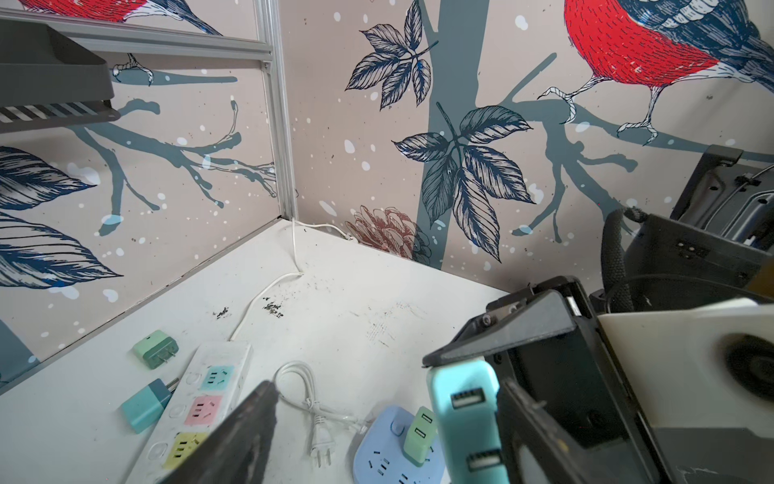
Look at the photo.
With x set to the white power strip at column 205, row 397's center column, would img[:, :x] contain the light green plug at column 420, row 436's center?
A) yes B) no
B

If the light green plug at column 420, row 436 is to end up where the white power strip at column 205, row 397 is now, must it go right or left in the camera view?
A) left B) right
A

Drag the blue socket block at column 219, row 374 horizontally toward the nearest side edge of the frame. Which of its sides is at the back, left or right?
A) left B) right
B

